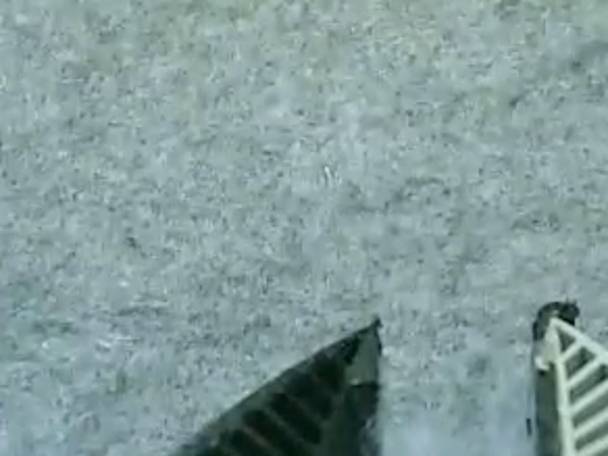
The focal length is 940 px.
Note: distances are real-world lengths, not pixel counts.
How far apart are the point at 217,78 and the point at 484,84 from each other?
0.069 m

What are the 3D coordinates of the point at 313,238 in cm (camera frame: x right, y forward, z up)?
(0.2, 22.6, -0.2)

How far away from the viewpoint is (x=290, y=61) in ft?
0.800

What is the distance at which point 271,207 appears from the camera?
0.231 metres

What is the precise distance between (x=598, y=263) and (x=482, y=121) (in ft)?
0.148

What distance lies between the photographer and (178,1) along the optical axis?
0.844ft

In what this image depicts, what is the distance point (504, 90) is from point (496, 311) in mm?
56

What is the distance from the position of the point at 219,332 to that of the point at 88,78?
8.0 centimetres

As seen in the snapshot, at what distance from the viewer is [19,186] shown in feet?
0.815

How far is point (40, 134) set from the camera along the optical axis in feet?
0.828

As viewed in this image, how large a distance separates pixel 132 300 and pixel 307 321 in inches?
1.70

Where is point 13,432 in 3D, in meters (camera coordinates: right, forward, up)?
(-0.066, 0.227, -0.047)

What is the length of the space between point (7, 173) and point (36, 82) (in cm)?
2.6

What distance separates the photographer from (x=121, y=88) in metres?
0.252

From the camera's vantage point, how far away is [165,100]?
248 millimetres

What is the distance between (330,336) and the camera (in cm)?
21.7

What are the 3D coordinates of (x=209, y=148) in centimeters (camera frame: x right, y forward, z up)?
(-2.4, 24.0, 2.0)

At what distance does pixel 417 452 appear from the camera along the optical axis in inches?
8.04
